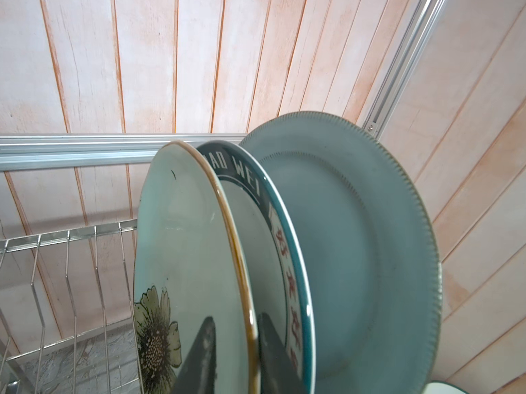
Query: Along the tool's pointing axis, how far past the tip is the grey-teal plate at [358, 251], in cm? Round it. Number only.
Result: 5
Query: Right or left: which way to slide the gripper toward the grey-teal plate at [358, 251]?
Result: right
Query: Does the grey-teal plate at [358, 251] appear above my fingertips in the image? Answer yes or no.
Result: Yes
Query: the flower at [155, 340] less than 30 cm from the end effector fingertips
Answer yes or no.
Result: Yes
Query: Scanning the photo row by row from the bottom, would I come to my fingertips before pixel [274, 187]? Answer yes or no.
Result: Yes
